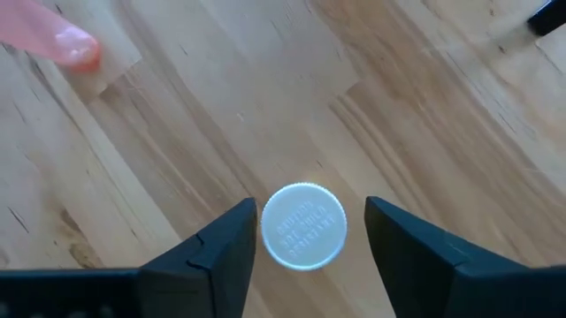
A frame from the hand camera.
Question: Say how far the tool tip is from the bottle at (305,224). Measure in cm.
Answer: 2.4 cm

